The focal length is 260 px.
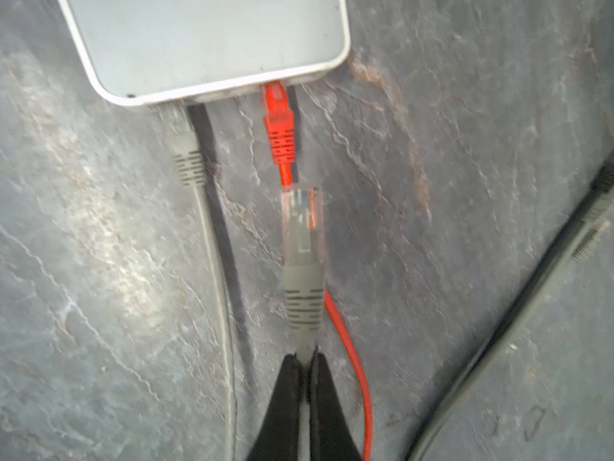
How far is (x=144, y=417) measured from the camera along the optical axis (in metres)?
0.149

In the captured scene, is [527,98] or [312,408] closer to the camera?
[312,408]

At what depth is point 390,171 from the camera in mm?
161

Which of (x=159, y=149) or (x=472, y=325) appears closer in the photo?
(x=159, y=149)

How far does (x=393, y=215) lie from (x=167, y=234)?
0.438 feet

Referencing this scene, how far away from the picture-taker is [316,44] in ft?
0.357

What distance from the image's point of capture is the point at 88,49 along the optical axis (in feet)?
0.287

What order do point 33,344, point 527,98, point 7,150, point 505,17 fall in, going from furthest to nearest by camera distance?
point 527,98, point 505,17, point 33,344, point 7,150

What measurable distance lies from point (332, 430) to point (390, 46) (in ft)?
0.541

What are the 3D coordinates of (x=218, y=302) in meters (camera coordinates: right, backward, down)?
(-0.050, -0.146, 0.038)

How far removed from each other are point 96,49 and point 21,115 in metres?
0.045

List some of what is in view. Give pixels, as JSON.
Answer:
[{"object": "plug", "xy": [301, 223]}, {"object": "dark cable", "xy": [551, 271]}, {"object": "grey cable", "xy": [184, 147]}, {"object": "red cable", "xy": [279, 128]}]

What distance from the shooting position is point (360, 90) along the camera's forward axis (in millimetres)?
142

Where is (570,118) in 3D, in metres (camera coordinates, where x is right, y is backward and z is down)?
(0.202, -0.200, -0.081)

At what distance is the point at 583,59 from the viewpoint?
0.623ft

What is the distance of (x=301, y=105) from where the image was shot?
0.134 meters

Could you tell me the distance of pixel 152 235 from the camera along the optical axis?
0.127 m

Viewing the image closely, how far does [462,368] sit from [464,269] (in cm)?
9.2
